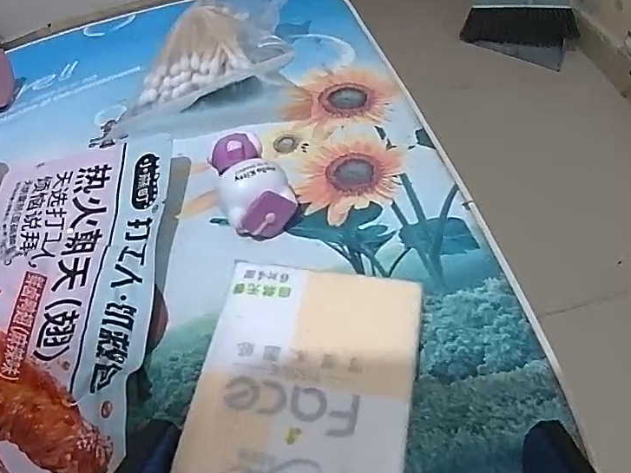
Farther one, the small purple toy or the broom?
the broom
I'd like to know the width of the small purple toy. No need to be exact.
2 centimeters
